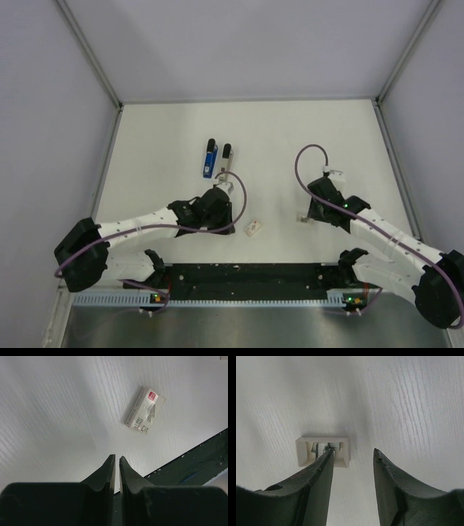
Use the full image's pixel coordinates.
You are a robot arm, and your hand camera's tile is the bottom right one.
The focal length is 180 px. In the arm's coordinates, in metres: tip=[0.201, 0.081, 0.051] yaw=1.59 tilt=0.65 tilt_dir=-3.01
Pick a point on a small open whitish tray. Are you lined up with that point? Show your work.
Small open whitish tray: at (303, 451)
Where the gripper would land, going straight down: (357, 439)
Offset right in the image ≈ -0.058 m
Offset up in the image ≈ -0.014 m
Image right, in the arm's axes = (cos(yaw), sin(yaw)) = (cos(1.59), sin(1.59)) = (-0.019, 1.000)
Image up, in the arm's axes = (-sin(yaw), cos(yaw)) = (-1.000, -0.019)
Move = offset right × image right + offset up × image up = -0.058 × (-0.019, 1.000) + (-0.014) × (-1.000, -0.019) = (0.015, -0.058) m
Target = tip + move = (0.201, 0.081) + (0.015, -0.058) = (0.216, 0.023) m
Distance to move = √(0.015² + (-0.058)²) = 0.060 m
Lined up (within 0.02 m)? 0.060 ≥ 0.02, so no
